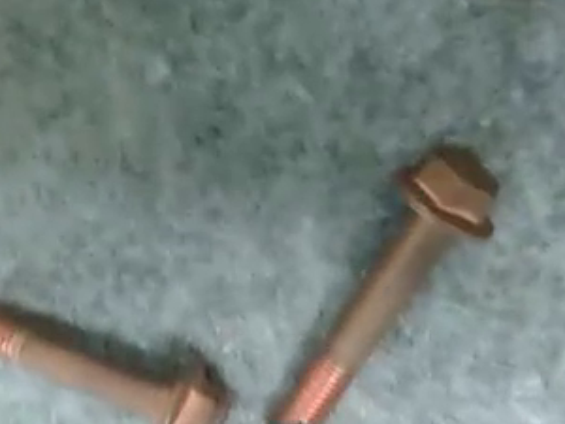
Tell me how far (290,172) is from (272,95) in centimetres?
1.5

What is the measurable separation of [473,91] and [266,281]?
5.8 cm

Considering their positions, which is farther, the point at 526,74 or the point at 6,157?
the point at 6,157

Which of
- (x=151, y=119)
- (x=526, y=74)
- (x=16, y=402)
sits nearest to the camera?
(x=526, y=74)

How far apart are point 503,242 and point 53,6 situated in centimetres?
9.9

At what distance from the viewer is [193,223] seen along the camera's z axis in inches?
7.08

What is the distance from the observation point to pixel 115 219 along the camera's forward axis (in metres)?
0.18

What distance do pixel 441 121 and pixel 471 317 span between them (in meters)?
0.04

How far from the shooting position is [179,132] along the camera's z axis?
6.91 inches

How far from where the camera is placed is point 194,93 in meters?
0.17

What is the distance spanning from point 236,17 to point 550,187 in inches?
2.66

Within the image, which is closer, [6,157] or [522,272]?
[522,272]

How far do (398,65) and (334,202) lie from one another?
2.9 cm

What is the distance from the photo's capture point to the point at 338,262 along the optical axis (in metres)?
0.17

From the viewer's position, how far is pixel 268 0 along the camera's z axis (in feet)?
0.54

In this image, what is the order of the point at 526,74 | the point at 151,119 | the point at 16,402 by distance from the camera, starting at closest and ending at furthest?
the point at 526,74
the point at 151,119
the point at 16,402

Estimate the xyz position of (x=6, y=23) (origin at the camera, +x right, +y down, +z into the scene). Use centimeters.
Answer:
(-5.4, -3.7, 18.0)

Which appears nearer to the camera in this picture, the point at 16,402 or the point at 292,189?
the point at 292,189

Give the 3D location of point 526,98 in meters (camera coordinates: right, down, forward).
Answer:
(0.045, -0.021, 0.156)

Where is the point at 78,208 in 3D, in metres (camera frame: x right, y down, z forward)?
(-0.043, -0.001, 0.186)

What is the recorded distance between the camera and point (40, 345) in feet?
0.62

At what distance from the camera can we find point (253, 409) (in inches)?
7.40

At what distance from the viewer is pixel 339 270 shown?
0.17 metres
